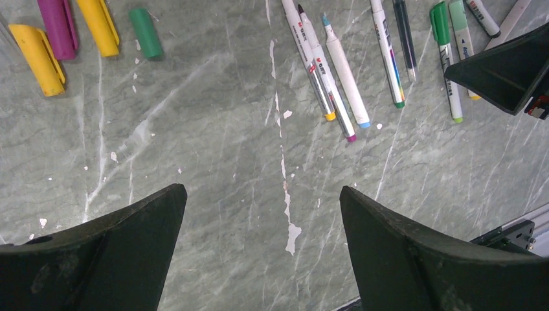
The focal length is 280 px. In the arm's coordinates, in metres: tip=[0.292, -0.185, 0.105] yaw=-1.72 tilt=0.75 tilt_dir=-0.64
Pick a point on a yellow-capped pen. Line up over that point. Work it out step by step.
Yellow-capped pen: at (31, 39)
Where the gripper would land: (219, 151)
Error right in the picture ≈ -0.113 m
Error up in the picture ≈ 0.080 m
Picture right, in the arm's axes = (cos(yaw), sin(yaw)) = (cos(-1.72), sin(-1.72)) = (-0.149, -0.989)
Picture up, in the arm's axes = (-sin(yaw), cos(yaw)) = (0.989, -0.149)
Move = error right × picture right + error up × picture up = -0.113 × (-0.149, -0.989) + 0.080 × (0.989, -0.149) = (0.096, 0.100) m
Goal = tip + move = (0.292, -0.185) + (0.096, 0.100) = (0.388, -0.085) m
Length of the move = √(0.096² + 0.100²) = 0.139 m
Lined up already (within 0.02 m)? 0.139 ≥ 0.02, so no
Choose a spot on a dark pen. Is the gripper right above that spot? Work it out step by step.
Dark pen: at (410, 54)
Where the gripper would land: (219, 151)
Error right in the picture ≈ 0.197 m
Error up in the picture ≈ 0.087 m
Picture right, in the arm's axes = (cos(yaw), sin(yaw)) = (cos(-1.72), sin(-1.72)) = (-0.149, -0.989)
Picture up, in the arm's axes = (-sin(yaw), cos(yaw)) = (0.989, -0.149)
Move = error right × picture right + error up × picture up = 0.197 × (-0.149, -0.989) + 0.087 × (0.989, -0.149) = (0.057, -0.208) m
Goal = tip + move = (0.292, -0.185) + (0.057, -0.208) = (0.349, -0.393) m
Length of the move = √(0.057² + (-0.208)²) = 0.216 m
Lined up (within 0.02 m)? 0.216 ≥ 0.02, so no
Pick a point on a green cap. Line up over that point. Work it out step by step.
Green cap: at (142, 23)
Where the gripper would land: (219, 151)
Error right in the picture ≈ -0.052 m
Error up in the picture ≈ 0.094 m
Picture right, in the arm's axes = (cos(yaw), sin(yaw)) = (cos(-1.72), sin(-1.72)) = (-0.149, -0.989)
Picture up, in the arm's axes = (-sin(yaw), cos(yaw)) = (0.989, -0.149)
Move = error right × picture right + error up × picture up = -0.052 × (-0.149, -0.989) + 0.094 × (0.989, -0.149) = (0.101, 0.037) m
Goal = tip + move = (0.292, -0.185) + (0.101, 0.037) = (0.393, -0.148) m
Length of the move = √(0.101² + 0.037²) = 0.108 m
Lined up already (within 0.02 m)? 0.108 ≥ 0.02, so no
